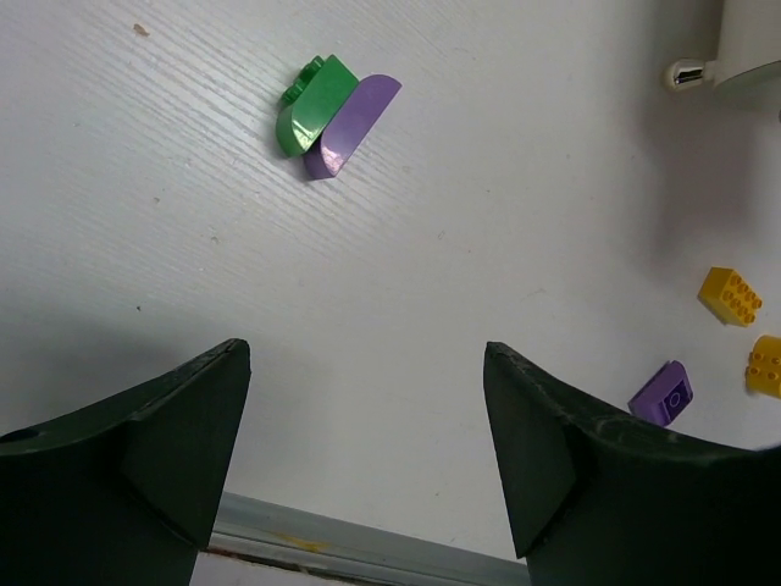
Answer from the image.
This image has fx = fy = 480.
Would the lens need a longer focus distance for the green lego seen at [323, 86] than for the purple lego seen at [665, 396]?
no

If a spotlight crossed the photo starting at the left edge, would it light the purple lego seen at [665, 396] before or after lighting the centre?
after

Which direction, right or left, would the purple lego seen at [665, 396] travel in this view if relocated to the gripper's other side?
left

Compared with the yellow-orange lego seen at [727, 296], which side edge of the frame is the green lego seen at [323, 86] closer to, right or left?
left

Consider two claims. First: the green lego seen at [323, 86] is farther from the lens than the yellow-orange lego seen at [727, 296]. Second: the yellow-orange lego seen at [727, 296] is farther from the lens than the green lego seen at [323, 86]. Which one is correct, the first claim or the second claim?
the second claim

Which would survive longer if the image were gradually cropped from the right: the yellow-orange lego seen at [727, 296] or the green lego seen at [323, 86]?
the green lego

